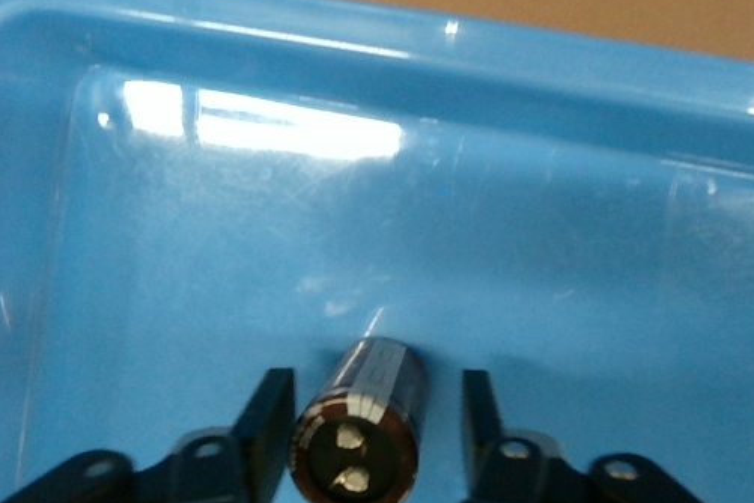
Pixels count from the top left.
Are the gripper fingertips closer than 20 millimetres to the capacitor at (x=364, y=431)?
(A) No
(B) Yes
(A) No
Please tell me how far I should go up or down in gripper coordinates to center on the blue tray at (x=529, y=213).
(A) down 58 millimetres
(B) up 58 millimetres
(B) up 58 millimetres
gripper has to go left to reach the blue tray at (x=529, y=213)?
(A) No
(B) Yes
(A) No
